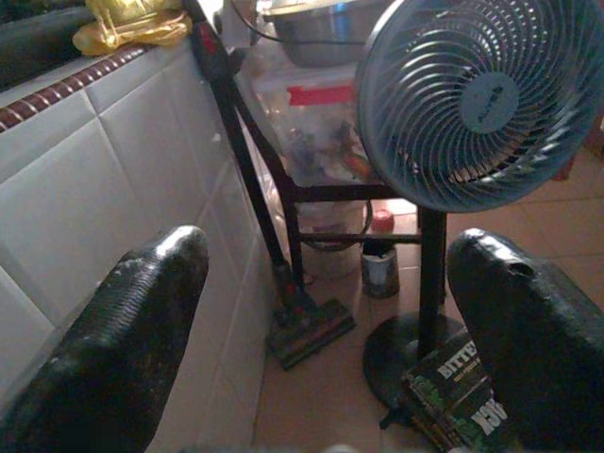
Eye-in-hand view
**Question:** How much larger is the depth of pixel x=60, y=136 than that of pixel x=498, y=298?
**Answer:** 28.5cm

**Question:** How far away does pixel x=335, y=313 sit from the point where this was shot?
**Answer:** 95.1cm

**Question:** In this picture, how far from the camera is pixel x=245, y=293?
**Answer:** 81.6cm

